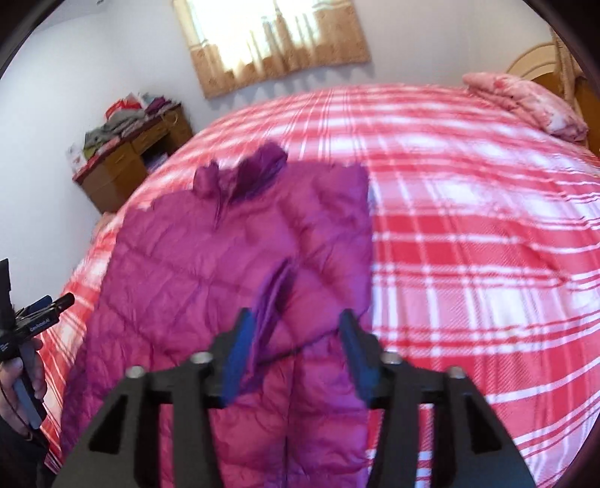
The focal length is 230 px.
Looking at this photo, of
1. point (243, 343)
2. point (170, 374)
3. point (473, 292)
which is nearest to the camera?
point (170, 374)

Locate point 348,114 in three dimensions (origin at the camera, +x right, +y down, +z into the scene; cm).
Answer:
(15.9, -40.0, 54.9)

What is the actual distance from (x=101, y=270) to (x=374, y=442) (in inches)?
20.87

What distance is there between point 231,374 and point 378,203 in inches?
10.28

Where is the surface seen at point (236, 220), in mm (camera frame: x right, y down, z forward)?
(-75, -48, 296)

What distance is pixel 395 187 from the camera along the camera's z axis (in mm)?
283

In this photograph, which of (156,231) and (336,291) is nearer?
(336,291)

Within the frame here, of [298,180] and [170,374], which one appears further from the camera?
[298,180]

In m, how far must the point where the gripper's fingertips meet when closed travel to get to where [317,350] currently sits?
0.047

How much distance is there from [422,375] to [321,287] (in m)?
0.124

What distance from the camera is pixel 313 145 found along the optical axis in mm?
439

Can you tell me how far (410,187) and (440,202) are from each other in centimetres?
5.0

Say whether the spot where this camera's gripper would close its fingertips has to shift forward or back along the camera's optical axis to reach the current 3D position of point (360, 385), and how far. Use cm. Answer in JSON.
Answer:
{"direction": "back", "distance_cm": 5.8}

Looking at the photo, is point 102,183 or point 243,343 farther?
point 102,183

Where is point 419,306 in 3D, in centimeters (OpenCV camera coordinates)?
(10.9, 4.3, 17.3)

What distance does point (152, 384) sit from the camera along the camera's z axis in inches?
2.45

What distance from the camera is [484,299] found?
5.96 inches

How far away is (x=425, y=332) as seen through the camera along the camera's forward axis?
6.19 inches

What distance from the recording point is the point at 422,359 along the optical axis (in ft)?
0.471

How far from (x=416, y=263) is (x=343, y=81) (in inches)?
77.99

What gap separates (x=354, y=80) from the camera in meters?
1.455

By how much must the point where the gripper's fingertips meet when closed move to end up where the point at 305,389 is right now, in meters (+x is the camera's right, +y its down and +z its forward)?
(0.008, 0.056, 0.012)

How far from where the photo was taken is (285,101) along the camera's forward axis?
0.908m

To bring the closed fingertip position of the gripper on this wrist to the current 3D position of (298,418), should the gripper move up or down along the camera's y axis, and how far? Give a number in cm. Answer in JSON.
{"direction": "down", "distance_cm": 7.6}

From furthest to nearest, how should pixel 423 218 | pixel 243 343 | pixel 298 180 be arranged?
pixel 298 180, pixel 423 218, pixel 243 343

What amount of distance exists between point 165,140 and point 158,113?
28.7cm

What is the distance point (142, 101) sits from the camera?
1.547 metres
